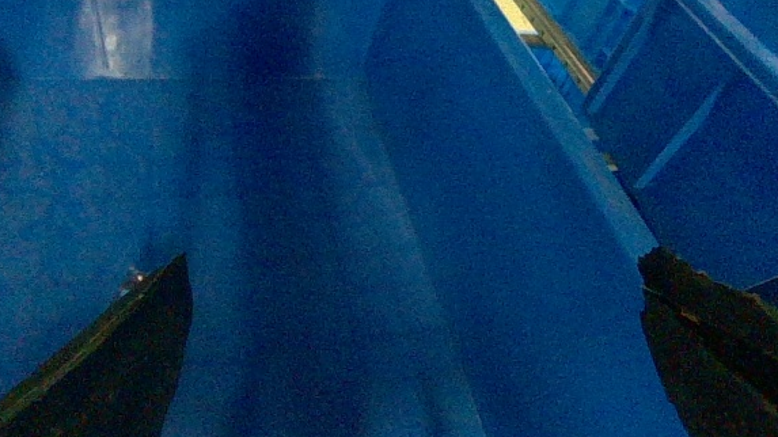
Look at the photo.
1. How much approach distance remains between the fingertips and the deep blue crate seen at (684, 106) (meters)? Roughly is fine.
0.33 metres
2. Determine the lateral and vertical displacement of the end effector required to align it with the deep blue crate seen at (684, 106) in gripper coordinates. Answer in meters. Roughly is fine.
right: 0.25 metres, down: 0.12 metres
